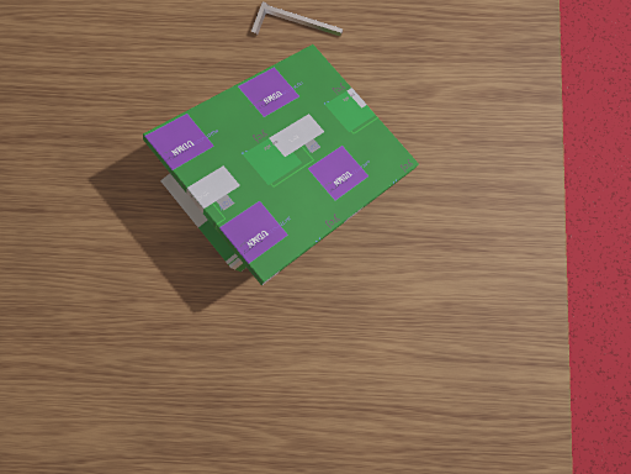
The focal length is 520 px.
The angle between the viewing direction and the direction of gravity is 7 degrees.
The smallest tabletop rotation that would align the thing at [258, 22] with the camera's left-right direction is 19 degrees.
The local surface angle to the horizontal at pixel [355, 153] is 22 degrees.
